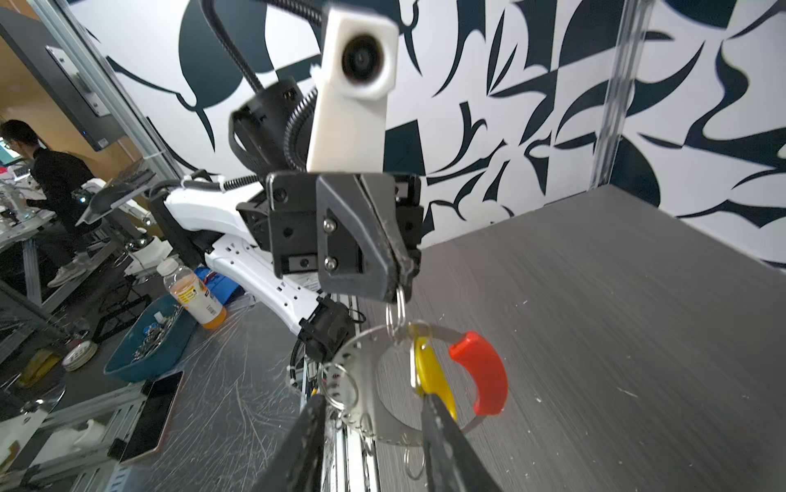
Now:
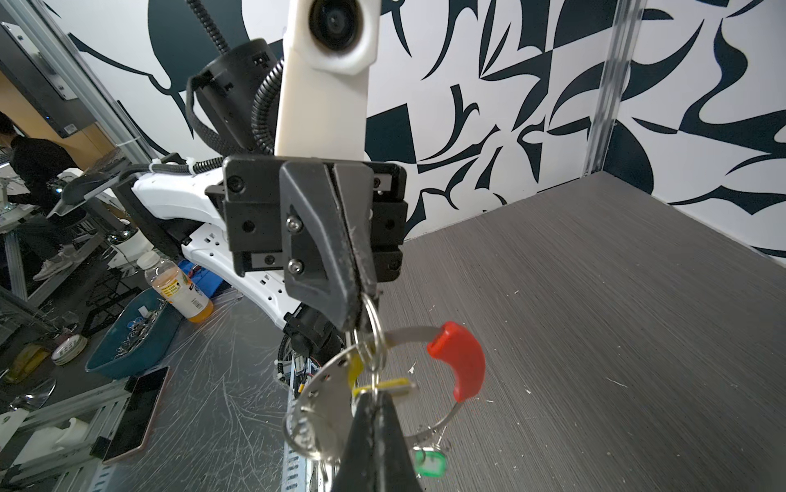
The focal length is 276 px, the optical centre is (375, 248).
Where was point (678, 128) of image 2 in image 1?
[683, 143]
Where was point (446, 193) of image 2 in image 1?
[454, 205]
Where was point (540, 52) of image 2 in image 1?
[546, 71]
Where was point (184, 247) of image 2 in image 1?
[207, 256]
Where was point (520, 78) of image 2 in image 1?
[527, 95]
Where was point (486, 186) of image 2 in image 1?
[494, 198]
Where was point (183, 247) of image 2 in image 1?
[206, 255]
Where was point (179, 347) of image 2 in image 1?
[193, 353]
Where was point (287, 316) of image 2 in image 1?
[302, 322]
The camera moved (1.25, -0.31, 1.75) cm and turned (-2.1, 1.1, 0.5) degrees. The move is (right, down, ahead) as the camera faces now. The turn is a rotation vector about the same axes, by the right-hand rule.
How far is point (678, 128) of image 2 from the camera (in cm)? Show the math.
Same point in image 1: (683, 143)
Lens distortion: small
Without the rotation = (683, 143) rotated by (2.1, -1.1, -0.5) degrees = (675, 131)
Shift in x = 675 − 678 = -3 px, too small to triangulate
Depth ≈ 55.1 cm
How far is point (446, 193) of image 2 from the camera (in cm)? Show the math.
Same point in image 1: (454, 205)
Lens distortion: small
Without the rotation = (454, 205) rotated by (2.1, -1.1, -0.5) degrees = (448, 194)
Shift in x = 448 − 446 = 2 px, too small to triangulate
Depth ≈ 75.4 cm
